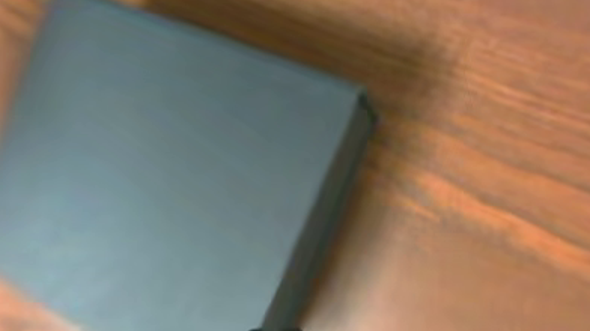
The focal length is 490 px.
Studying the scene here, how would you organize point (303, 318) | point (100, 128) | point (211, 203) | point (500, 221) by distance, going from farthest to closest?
point (303, 318), point (500, 221), point (100, 128), point (211, 203)

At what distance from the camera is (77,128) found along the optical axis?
274 millimetres

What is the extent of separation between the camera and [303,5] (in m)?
0.330

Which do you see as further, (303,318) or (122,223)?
(303,318)

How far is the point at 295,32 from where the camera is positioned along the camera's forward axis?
33.0cm

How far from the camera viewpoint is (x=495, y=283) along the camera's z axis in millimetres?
288

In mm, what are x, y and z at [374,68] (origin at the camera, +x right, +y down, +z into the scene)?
(49, -61, 315)

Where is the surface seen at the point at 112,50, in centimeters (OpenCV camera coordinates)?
(-10.3, -6.4, 27.0)

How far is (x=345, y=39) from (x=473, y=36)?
0.077m

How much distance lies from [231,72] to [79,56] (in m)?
0.097

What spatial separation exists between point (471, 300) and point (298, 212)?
130 millimetres

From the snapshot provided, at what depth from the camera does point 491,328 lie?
287 mm

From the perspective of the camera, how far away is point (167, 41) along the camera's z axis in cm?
26.1

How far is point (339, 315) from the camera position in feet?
1.021

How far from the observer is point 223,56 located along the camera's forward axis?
25.1cm

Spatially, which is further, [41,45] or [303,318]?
[303,318]

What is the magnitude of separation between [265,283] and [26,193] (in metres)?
0.158

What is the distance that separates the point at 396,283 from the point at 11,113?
0.258 meters

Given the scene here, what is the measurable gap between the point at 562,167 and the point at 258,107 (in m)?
0.176

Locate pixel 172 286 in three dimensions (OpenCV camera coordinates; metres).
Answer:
(-0.065, 0.064, 0.252)

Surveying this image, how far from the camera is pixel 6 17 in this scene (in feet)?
1.303

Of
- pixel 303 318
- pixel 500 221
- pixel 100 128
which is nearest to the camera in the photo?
pixel 100 128
